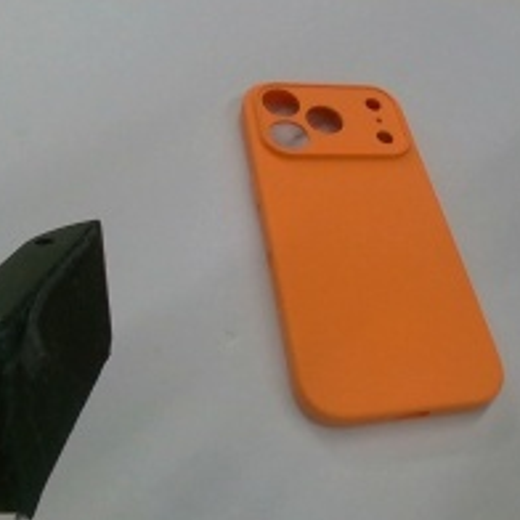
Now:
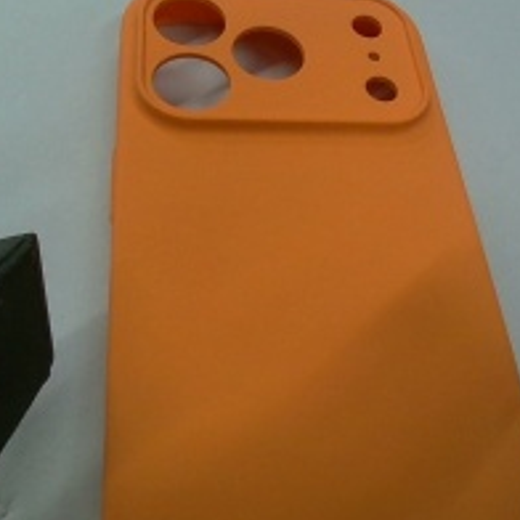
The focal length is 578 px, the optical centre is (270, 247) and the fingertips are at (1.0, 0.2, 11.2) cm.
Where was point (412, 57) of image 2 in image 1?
[398, 119]
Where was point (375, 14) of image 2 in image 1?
[376, 97]
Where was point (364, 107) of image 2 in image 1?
[377, 146]
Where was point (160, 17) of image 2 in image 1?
[265, 101]
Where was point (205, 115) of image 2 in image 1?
[297, 151]
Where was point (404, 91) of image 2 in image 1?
[396, 138]
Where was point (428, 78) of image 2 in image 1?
[408, 131]
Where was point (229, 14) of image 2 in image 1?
[301, 99]
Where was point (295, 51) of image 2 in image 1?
[338, 119]
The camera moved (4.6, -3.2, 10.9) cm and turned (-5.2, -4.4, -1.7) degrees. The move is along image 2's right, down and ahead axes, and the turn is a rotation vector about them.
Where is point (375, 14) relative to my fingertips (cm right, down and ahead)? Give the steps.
In image 1: (376, 97)
Lens distortion: small
Corrected for the turn = (376, 97) rotated by (5.2, 4.4, 1.7) degrees = (432, 40)
Disparity in x = 432 − 375 = 57 px
Pixels from centre = 432 − 270 = 162 px
Depth = (focal length × move right − pixels from centre × move ahead) ÷ disparity = (578 × 4.6 − 162 × 10.9) ÷ 57 = (2658.8 − 1765.8) ÷ 57 = 893 ÷ 57 = 15.7 cm
Right of the camera = (x − centre x) × depth ÷ focal length = (375 − 270) × 15.7 ÷ 578 = 2.9 cm
Down from the camera = (y − centre y) × depth ÷ focal length = (14 − 247) × 15.7 ÷ 578 = -6.3 cm
From the fingertips = (right, down, depth) − fingertips = (2.9, -6.3, 15.7) − (1.0, 0.2, 11.2) = (1.9, -6.5, 4.5) cm
Between the fingers? no
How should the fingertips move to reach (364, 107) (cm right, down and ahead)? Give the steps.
In image 1: (377, 146)
Lens distortion: small
Corrected for the turn = (377, 146) rotated by (5.2, 4.4, 1.7) degrees = (430, 93)
Disparity in x = 430 − 364 = 66 px
Pixels from centre = 430 − 270 = 160 px
Depth = (focal length × move right − pixels from centre × move ahead) ÷ disparity = (578 × 4.6 − 160 × 10.9) ÷ 66 = (2658.8 − 1744) ÷ 66 = 914.8 ÷ 66 = 13.9 cm
Right of the camera = (x − centre x) × depth ÷ focal length = (364 − 270) × 13.9 ÷ 578 = 2.3 cm
Down from the camera = (y − centre y) × depth ÷ focal length = (107 − 247) × 13.9 ÷ 578 = -3.4 cm
From the fingertips = (right, down, depth) − fingertips = (2.3, -3.4, 13.9) − (1.0, 0.2, 11.2) = (1.3, -3.6, 2.7) cm
Between the fingers? no
